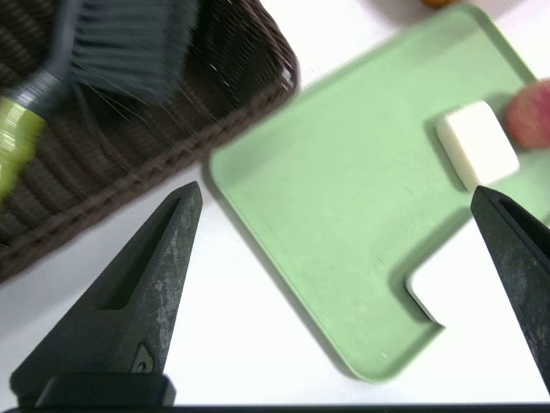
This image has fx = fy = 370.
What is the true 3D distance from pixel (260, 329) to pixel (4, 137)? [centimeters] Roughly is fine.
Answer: 23
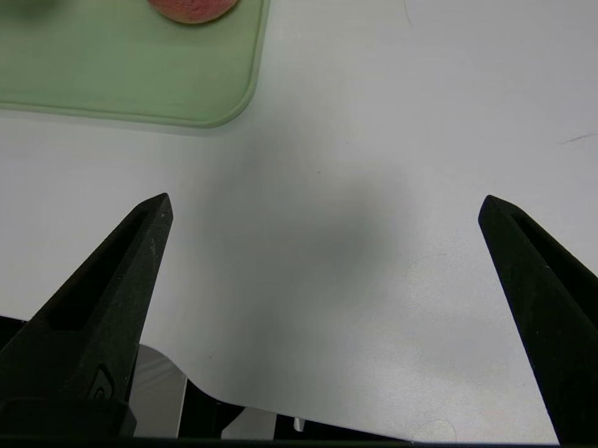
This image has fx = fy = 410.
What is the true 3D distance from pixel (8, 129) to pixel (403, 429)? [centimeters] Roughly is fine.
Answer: 33
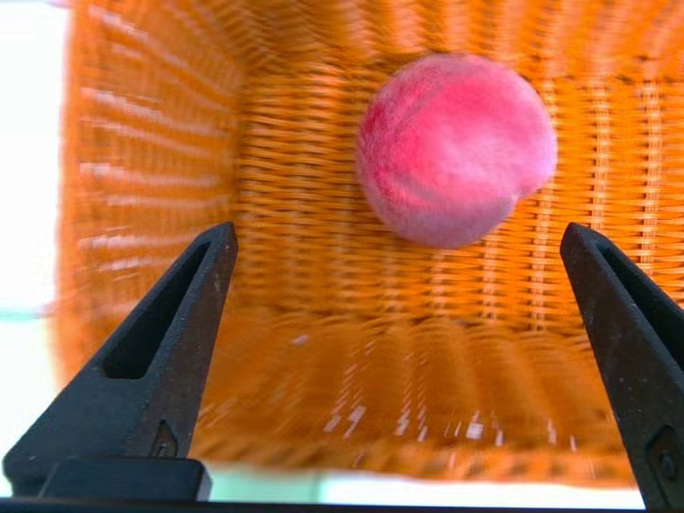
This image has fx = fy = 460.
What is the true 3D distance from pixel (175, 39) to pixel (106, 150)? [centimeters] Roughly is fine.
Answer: 5
